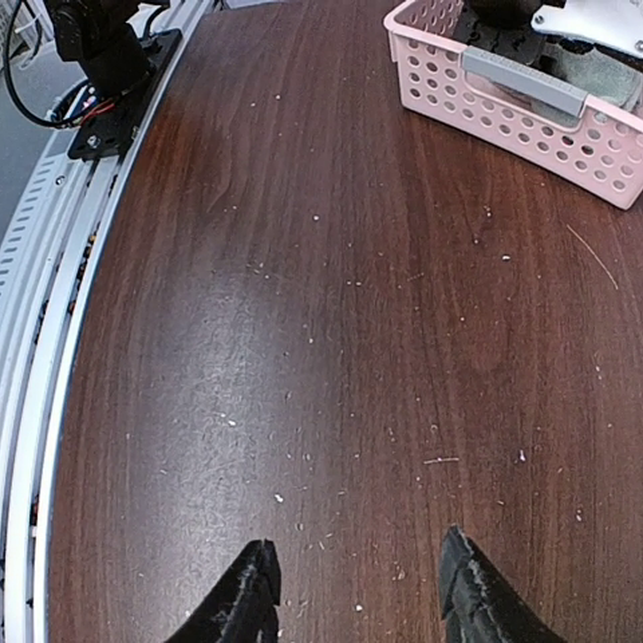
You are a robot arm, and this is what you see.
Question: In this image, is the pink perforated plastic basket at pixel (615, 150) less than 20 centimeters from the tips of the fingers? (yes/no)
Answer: no

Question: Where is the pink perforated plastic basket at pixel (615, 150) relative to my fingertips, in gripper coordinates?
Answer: 16.3 centimeters right, 8.8 centimeters up, 20.0 centimeters forward

